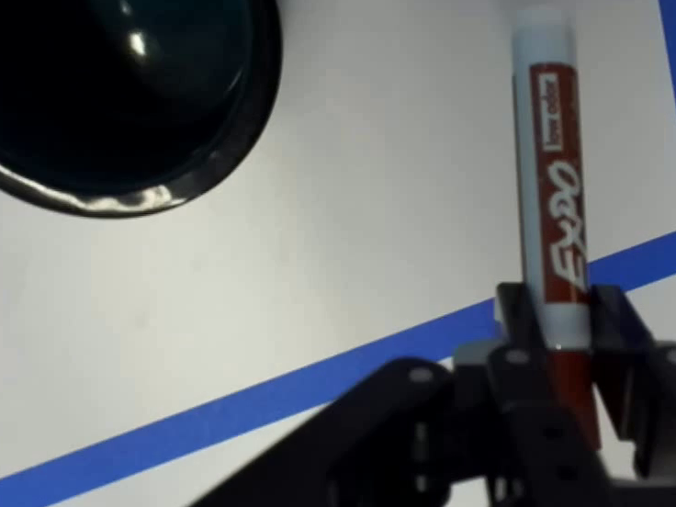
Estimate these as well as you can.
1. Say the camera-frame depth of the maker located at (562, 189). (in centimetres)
15.9 centimeters, roughly.
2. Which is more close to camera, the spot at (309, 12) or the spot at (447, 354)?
Closer: the spot at (309, 12)
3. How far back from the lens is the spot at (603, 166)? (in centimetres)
30.9 centimeters, roughly.
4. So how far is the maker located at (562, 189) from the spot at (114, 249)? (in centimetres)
approx 21.5 centimeters
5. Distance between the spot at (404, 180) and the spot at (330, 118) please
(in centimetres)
Best guess: 4.3 centimeters.
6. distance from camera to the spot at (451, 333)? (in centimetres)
Roughly 33.7 centimeters.
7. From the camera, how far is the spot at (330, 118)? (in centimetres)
Somewhere near 29.5 centimeters.
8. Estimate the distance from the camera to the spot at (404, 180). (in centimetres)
Roughly 30.7 centimeters from the viewpoint.
